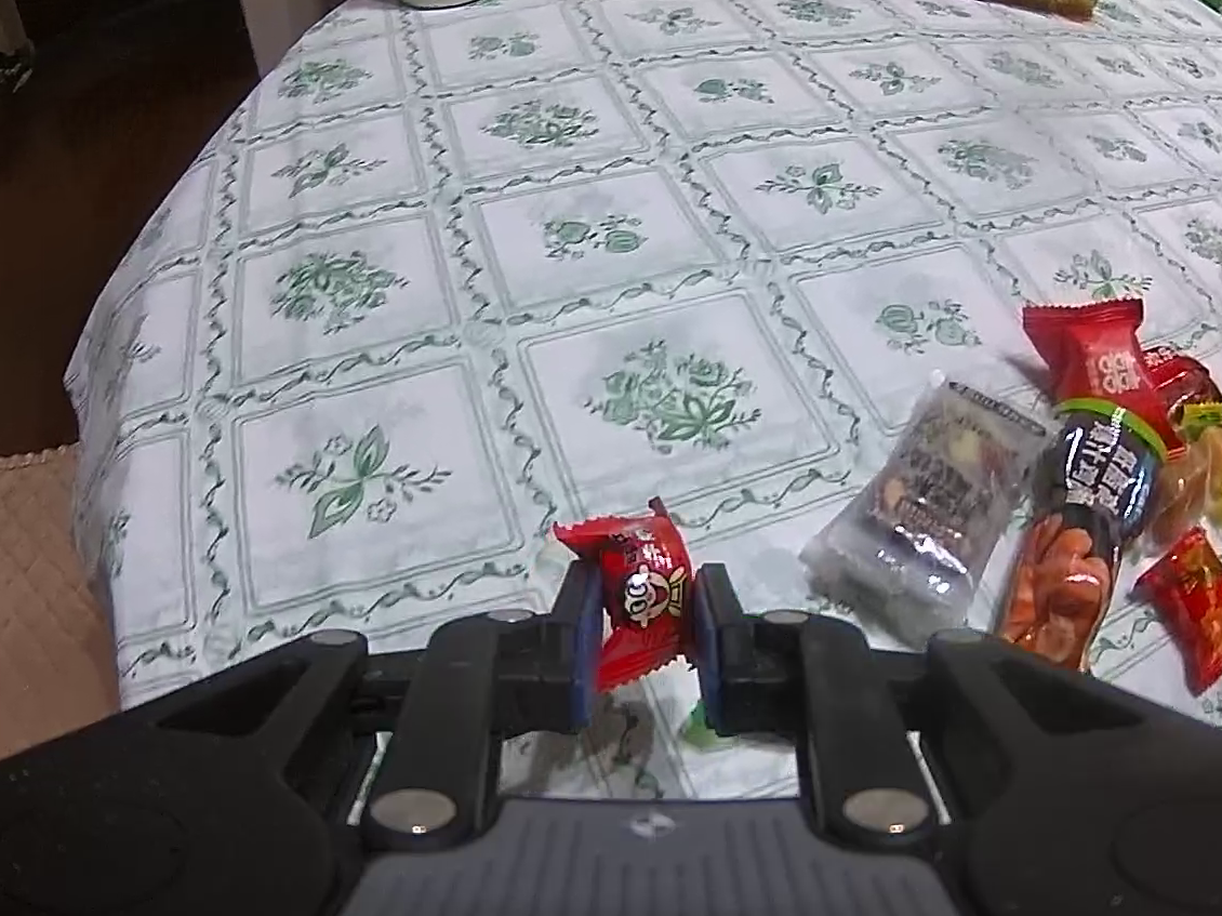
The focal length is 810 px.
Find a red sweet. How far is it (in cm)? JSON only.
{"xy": [638, 551], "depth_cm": 14.6}
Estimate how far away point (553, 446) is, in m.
0.247
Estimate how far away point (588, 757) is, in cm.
18.6
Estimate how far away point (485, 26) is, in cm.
43.4
